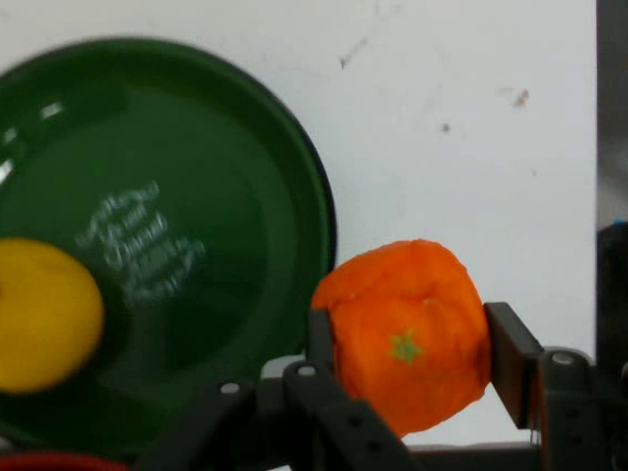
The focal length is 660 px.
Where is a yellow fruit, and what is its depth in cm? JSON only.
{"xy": [22, 314], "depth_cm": 30.6}
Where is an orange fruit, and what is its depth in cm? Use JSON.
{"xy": [410, 330], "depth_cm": 18.0}
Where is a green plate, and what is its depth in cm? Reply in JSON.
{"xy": [224, 164], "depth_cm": 38.7}
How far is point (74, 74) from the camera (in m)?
0.38
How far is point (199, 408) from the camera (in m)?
0.13
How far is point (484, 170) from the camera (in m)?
0.39
